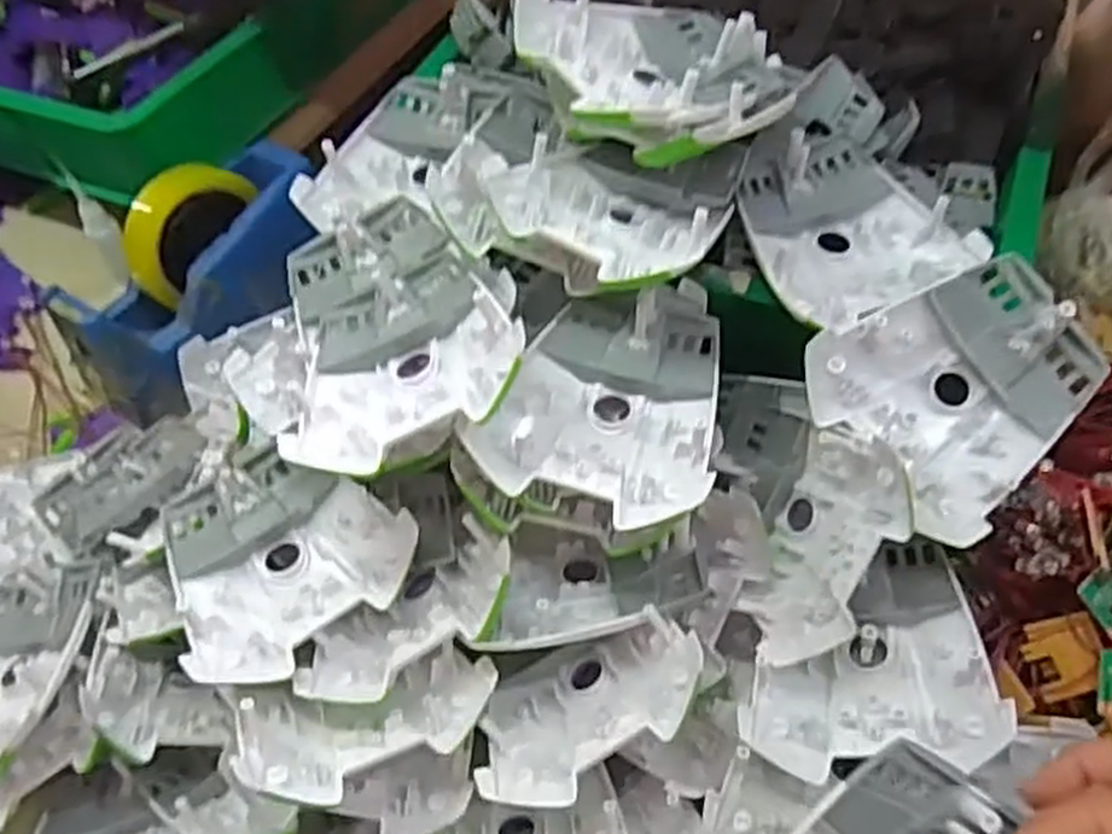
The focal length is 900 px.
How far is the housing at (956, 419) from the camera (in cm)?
38.6
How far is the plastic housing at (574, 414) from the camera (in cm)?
38.2
